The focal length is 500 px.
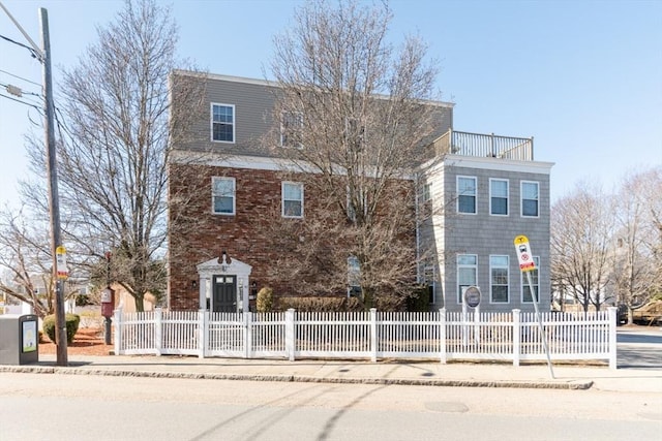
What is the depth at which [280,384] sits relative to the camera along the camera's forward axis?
33.2ft

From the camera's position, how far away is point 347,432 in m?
6.48

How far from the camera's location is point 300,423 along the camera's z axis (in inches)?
271

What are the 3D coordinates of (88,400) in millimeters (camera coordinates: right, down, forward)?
(-4127, 3063, 8445)

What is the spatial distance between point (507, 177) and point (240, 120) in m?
11.2

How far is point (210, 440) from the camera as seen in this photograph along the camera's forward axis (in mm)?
6000

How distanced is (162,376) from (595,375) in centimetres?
956

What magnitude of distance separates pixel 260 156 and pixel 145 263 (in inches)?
261

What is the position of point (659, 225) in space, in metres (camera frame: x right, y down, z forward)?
(21.42, 0.34, 32.38)

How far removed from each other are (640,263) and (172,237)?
31.8 m

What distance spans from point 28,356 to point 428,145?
12.6 metres

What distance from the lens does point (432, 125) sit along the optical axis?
1564 cm

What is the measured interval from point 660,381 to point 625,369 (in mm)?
1434

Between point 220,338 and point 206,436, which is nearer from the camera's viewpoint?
point 206,436

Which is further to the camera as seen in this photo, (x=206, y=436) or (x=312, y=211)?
(x=312, y=211)

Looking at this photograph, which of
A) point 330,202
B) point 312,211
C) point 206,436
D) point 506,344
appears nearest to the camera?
point 206,436

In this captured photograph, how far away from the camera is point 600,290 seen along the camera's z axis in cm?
3388

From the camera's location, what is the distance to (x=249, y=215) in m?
19.4

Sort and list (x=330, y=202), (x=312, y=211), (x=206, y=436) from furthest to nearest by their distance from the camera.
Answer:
(x=312, y=211), (x=330, y=202), (x=206, y=436)

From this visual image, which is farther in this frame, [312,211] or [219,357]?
[312,211]

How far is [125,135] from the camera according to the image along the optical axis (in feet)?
50.0

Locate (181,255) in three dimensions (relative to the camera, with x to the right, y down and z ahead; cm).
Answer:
(-503, 118, 1670)

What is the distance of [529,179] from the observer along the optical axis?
2067 cm
